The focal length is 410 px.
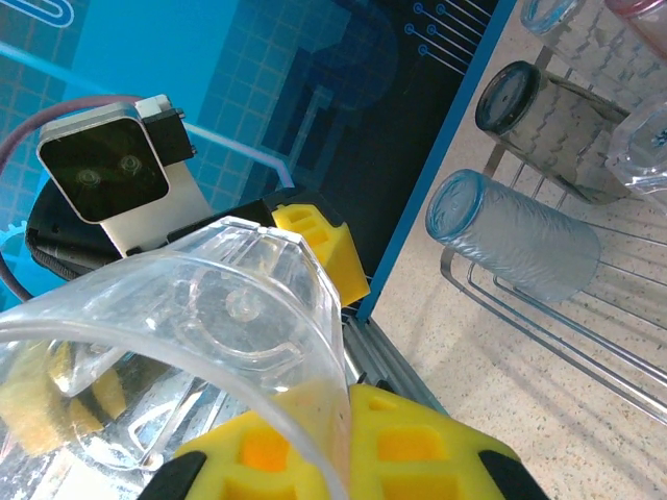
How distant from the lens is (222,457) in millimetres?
61

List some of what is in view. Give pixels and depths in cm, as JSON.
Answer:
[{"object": "grey cup", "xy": [532, 116], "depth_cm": 31.8}, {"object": "frosted cup", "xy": [511, 234], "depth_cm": 32.9}]

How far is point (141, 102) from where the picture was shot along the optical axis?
190mm

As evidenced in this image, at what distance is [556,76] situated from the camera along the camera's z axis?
1.051ft

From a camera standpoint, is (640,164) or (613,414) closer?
(640,164)

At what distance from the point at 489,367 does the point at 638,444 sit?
0.167 metres

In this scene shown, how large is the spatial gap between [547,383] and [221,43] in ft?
2.156

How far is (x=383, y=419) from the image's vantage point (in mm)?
73

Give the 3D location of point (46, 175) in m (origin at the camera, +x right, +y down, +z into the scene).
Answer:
(-0.457, -0.125, 0.639)

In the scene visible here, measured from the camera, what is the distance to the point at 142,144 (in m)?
0.178

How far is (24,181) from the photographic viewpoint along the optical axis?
0.634 m

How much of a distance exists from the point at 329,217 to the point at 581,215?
352 mm

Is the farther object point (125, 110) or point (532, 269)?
point (532, 269)

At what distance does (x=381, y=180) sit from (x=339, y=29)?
0.890 ft

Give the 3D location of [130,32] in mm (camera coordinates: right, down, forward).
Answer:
(-311, -337, 614)

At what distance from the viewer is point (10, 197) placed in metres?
0.636

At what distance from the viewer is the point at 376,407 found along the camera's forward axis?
0.262ft

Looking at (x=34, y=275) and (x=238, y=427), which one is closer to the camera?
(x=238, y=427)
